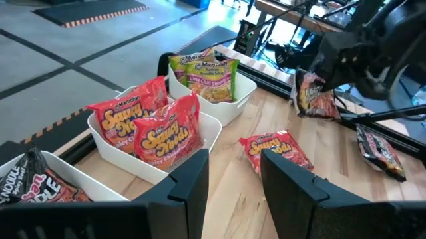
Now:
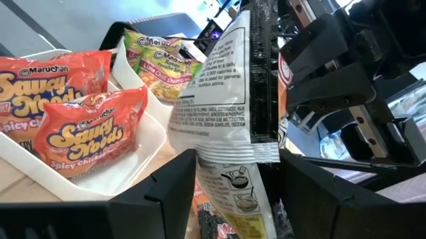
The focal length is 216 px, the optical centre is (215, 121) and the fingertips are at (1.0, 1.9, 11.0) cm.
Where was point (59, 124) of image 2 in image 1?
[145, 132]
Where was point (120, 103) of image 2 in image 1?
[179, 108]
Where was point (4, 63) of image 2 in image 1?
[106, 104]
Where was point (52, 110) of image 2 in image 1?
[138, 124]
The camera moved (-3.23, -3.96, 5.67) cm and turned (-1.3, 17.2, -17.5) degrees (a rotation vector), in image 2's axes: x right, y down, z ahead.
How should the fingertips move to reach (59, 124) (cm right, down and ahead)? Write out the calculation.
Match in image 1: (145, 132)
Lens distortion: small
Corrected for the turn = (145, 132) rotated by (1.3, -17.2, 17.5) degrees = (65, 92)
Parallax in y = 92 − 124 = -32 px
Pixels from centre = 92 − 121 = -29 px
Depth = (focal length × move down − pixels from centre × move ahead) ÷ parallax = (216 × (-3.96) − (-29) × 5.67) ÷ (-32) = (-855.36 − (-164.43)) ÷ (-32) = -690.93 ÷ (-32) = 21.6 cm
Right of the camera = (x − centre x) × depth ÷ focal length = (59 − 215) × 21.6 ÷ 216 = -15.6 cm
Down from the camera = (y − centre y) × depth ÷ focal length = (124 − 121) × 21.6 ÷ 216 = 0.3 cm
Offset = (right, down, depth) − fingertips = (-15.6, 0.3, 21.6) − (1.0, 1.9, 11.0) = (-16.6, -1.6, 10.6) cm
Between the fingers? no
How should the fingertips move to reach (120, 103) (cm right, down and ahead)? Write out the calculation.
Match in image 1: (179, 108)
Lens distortion: small
Corrected for the turn = (179, 108) rotated by (1.3, -17.2, 17.5) degrees = (115, 80)
Parallax in y = 80 − 103 = -23 px
Pixels from centre = 80 − 121 = -41 px
Depth = (focal length × move down − pixels from centre × move ahead) ÷ parallax = (216 × (-3.96) − (-41) × 5.67) ÷ (-23) = (-855.36 − (-232.47)) ÷ (-23) = -622.89 ÷ (-23) = 27.1 cm
Right of the camera = (x − centre x) × depth ÷ focal length = (120 − 215) × 27.1 ÷ 216 = -11.9 cm
Down from the camera = (y − centre y) × depth ÷ focal length = (103 − 121) × 27.1 ÷ 216 = -2.3 cm
Offset = (right, down, depth) − fingertips = (-11.9, -2.3, 27.1) − (1.0, 1.9, 11.0) = (-12.9, -4.2, 16.1) cm
Between the fingers? no
